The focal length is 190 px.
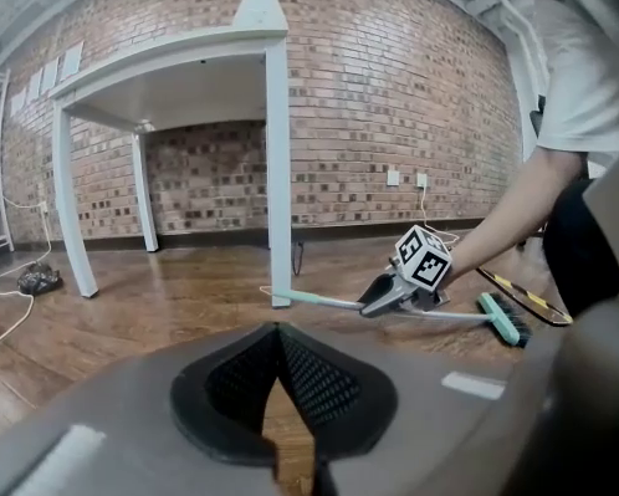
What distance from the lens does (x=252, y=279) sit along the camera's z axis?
68.6 cm

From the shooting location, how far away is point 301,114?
0.89 meters

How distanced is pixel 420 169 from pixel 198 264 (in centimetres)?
148.6

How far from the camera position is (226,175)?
0.90 meters

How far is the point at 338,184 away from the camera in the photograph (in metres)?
1.07

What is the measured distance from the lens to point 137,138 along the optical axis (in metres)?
0.63

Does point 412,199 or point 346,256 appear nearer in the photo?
point 346,256

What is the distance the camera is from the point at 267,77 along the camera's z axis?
33.2cm

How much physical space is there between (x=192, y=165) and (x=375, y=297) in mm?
1038

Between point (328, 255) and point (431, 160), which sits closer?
point (328, 255)

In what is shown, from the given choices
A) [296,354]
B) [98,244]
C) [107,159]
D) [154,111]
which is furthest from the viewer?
[98,244]

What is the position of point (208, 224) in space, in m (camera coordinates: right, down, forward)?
(-0.571, -0.129, 0.956)

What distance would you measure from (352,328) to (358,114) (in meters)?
1.11

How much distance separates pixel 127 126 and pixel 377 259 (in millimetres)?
1396

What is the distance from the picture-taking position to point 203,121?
2.404ft

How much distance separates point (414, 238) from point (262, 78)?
601mm

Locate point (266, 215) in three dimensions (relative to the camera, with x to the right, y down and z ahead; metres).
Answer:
(-0.240, -0.183, 1.027)

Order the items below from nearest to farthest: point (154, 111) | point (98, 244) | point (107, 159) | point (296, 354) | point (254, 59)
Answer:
point (296, 354)
point (254, 59)
point (154, 111)
point (107, 159)
point (98, 244)

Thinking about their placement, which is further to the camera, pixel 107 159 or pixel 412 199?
pixel 412 199

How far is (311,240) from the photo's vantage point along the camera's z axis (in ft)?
3.72

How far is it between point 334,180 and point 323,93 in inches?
20.19

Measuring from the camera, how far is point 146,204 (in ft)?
2.51

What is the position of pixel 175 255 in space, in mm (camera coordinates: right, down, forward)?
(-707, 53, 847)
